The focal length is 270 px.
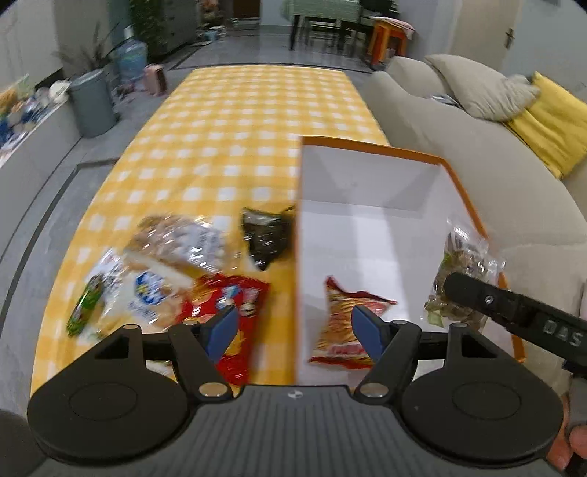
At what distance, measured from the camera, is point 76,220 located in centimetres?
88.7

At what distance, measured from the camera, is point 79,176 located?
3.489 feet

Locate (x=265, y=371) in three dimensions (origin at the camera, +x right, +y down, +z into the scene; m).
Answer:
(-0.030, 0.131, 0.267)

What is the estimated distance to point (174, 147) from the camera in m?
0.504

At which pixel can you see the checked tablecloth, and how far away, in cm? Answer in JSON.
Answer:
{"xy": [239, 128], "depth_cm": 55.5}

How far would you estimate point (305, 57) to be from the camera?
2497 millimetres

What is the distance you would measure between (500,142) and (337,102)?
0.571 m

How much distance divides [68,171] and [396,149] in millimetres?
1589

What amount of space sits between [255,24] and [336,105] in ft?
16.411

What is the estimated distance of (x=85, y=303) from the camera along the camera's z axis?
0.262 m

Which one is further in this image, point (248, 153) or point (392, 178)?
point (248, 153)

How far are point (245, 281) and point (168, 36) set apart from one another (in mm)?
3261

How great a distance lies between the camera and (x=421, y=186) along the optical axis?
0.384 m

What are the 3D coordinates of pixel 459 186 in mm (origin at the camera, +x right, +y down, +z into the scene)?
(215, -78, 305)

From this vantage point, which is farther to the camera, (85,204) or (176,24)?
(176,24)

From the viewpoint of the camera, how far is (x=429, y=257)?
371 millimetres

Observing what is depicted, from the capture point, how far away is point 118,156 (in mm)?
1163

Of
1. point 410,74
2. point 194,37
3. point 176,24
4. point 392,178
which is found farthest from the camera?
point 194,37
